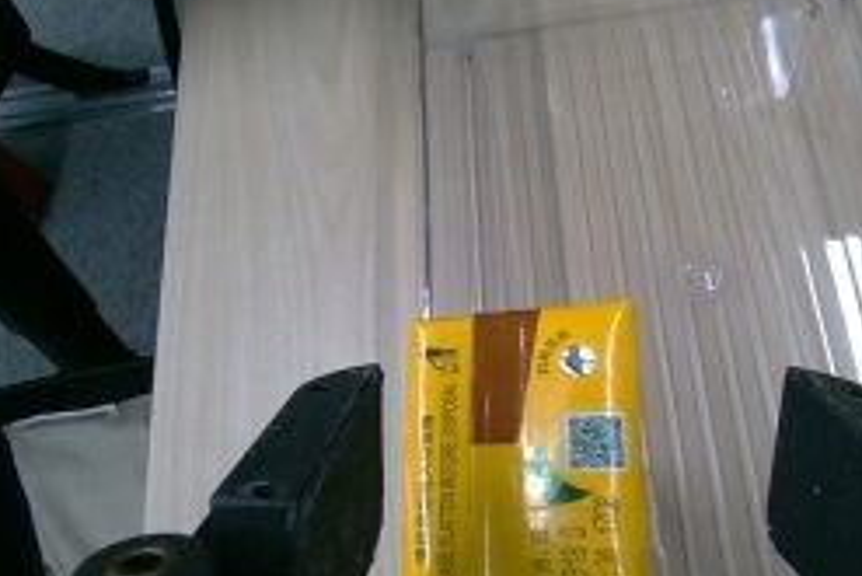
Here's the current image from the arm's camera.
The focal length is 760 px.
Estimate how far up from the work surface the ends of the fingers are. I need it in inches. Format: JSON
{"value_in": 4.9}

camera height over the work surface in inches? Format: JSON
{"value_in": 9.1}

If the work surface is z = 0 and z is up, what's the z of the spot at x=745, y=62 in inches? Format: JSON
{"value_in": 0.0}

